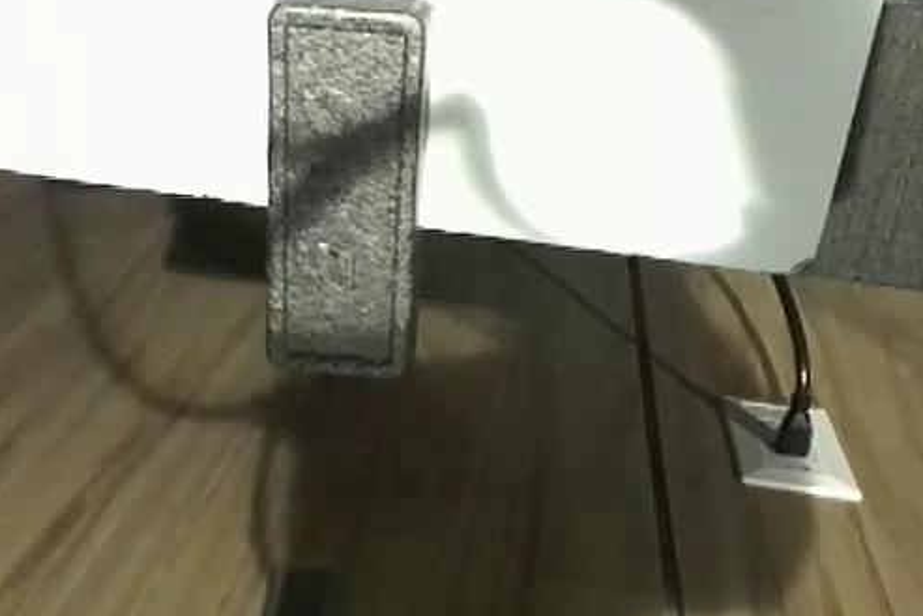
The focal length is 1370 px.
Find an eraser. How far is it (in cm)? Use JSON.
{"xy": [347, 186], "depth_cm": 43.2}
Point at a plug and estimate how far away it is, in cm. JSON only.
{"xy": [800, 444], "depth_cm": 95.4}
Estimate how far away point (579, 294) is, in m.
1.219
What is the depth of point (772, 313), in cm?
123.3
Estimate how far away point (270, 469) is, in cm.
87.4
